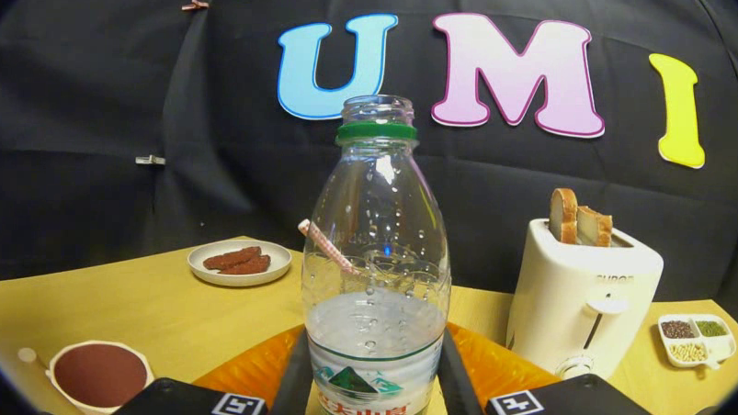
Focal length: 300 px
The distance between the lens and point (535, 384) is 75 mm.
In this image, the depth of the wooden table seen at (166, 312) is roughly 322 mm.
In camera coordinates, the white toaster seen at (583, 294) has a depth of 169 mm.
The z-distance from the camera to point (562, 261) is 186 mm.
